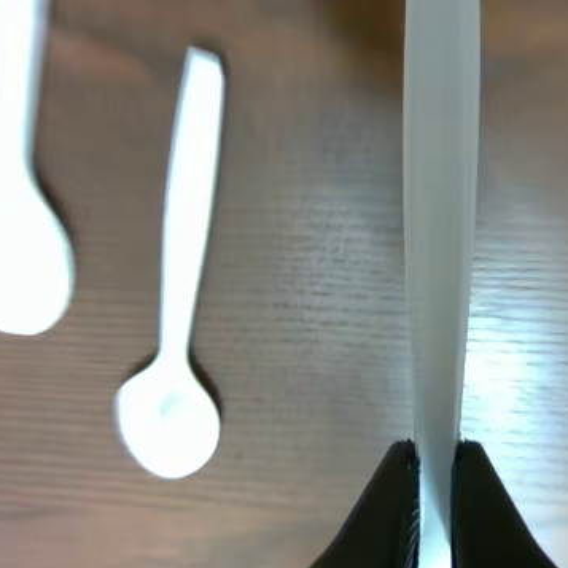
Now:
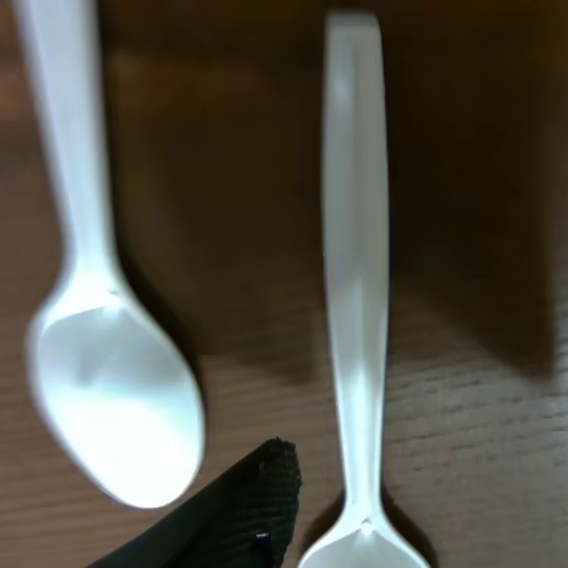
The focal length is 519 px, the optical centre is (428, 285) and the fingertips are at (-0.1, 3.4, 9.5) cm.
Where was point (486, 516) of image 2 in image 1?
[258, 379]
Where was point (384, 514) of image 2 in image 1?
[189, 366]
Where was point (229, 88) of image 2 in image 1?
[121, 72]
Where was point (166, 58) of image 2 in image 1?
[86, 43]
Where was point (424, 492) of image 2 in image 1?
[218, 355]
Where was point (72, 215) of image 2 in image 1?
out of view
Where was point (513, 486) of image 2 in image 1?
[277, 361]
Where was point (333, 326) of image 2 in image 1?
[170, 234]
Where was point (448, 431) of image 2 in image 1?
[240, 318]
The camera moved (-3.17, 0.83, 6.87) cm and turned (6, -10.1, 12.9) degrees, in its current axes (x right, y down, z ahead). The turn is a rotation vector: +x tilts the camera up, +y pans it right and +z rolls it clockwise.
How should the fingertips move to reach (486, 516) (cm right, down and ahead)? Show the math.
Same point in image 1: (258, 379)
Lens distortion: small
Corrected for the turn = (258, 379) rotated by (-6, 10.1, -12.9) degrees = (381, 457)
Parallax in x = 381 − 486 = -105 px
Pixels from centre = 381 − 428 = -47 px
Depth = (focal length × move right − pixels from centre × move ahead) ÷ parallax = (519 × (-3.17) − (-47) × 6.87) ÷ (-105) = (-1645.23 − (-322.89)) ÷ (-105) = -1322.34 ÷ (-105) = 12.6 cm
Right of the camera = (x − centre x) × depth ÷ focal length = (486 − 428) × 12.6 ÷ 519 = 1.4 cm
Down from the camera = (y − centre y) × depth ÷ focal length = (516 − 285) × 12.6 ÷ 519 = 5.6 cm
Offset = (right, down, depth) − fingertips = (1.4, 5.6, 12.6) − (-0.1, 3.4, 9.5) = (1.5, 2.2, 3.1) cm
Would the fingertips close on that exact spot? no
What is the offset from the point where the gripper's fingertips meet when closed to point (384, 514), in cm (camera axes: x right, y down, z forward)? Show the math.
Same point in image 1: (189, 366)
Lens distortion: small
Corrected for the turn = (189, 366) rotated by (-6, 10.1, -12.9) degrees = (316, 456)
Parallax in x = 316 − 384 = -68 px
Pixels from centre = 316 − 428 = -112 px
Depth = (focal length × move right − pixels from centre × move ahead) ÷ parallax = (519 × (-3.17) − (-112) × 6.87) ÷ (-68) = (-1645.23 − (-769.44)) ÷ (-68) = -875.79 ÷ (-68) = 12.9 cm
Right of the camera = (x − centre x) × depth ÷ focal length = (384 − 428) × 12.9 ÷ 519 = -1.1 cm
Down from the camera = (y − centre y) × depth ÷ focal length = (514 − 285) × 12.9 ÷ 519 = 5.7 cm
Offset = (right, down, depth) − fingertips = (-1.1, 5.7, 12.9) − (-0.1, 3.4, 9.5) = (-1.0, 2.3, 3.4) cm
Would the fingertips close on that exact spot? no
